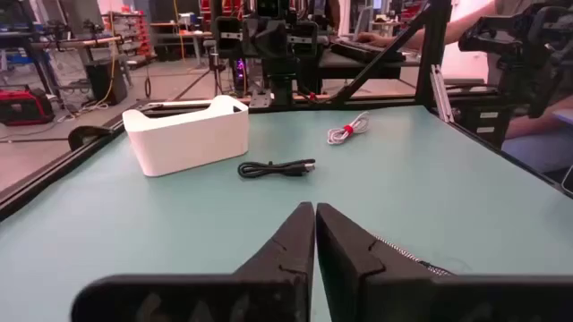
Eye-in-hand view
**The spot at (x=21, y=20) vs the spot at (x=172, y=233): is the first one nearer the camera? (yes/no)**
no

**For this image, determine the depth of the spot at (x=177, y=236). Report lengths in centimeters.**
About 38.4 cm from the camera.

**Distance from camera: which is greater, the spot at (x=286, y=190) or the spot at (x=462, y=264)?**
The spot at (x=286, y=190) is the more distant one.

**Please tell me the depth of the spot at (x=382, y=208) as seen from the camera. Report lengths in centimeters.**
42.0 cm or so.

**Tell me the distance from the camera to the spot at (x=7, y=120). Report lengths in centimeters.**
280.8 cm, roughly.

